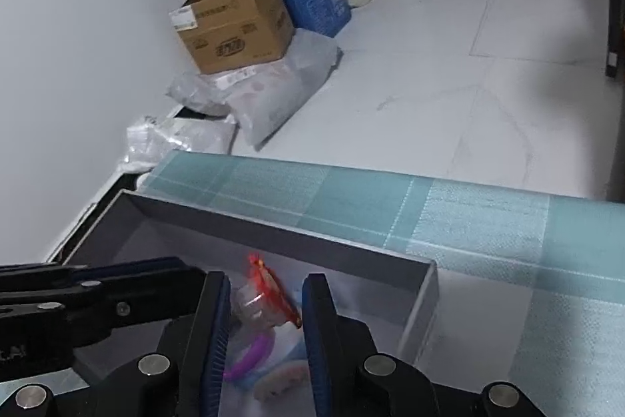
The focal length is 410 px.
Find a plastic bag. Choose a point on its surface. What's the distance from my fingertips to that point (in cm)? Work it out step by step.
Where the fingertips would meet: at (268, 292), depth: about 12.9 cm
Plastic bag: at (152, 138), depth: about 102.6 cm
Forward = object depth - fingertip depth = 102.6 - 12.9 = 89.7 cm
Right of the fingertips: about -29.2 cm
Down from the fingertips: about -14.0 cm
Total distance = sqrt(forward^2 + right^2 + down^2) = sqrt(89.7^2 + (-29.2)^2 + (-14.0)^2) = 95.4 cm
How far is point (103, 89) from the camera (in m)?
1.002
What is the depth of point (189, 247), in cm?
23.1
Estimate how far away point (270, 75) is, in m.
1.017
